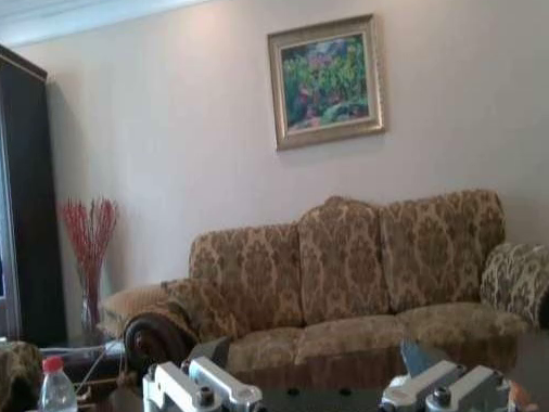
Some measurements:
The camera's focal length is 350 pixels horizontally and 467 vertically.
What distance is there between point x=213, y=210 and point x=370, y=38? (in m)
1.49 m

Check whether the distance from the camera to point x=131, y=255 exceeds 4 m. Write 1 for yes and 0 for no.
0

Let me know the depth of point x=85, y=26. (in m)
2.90 m

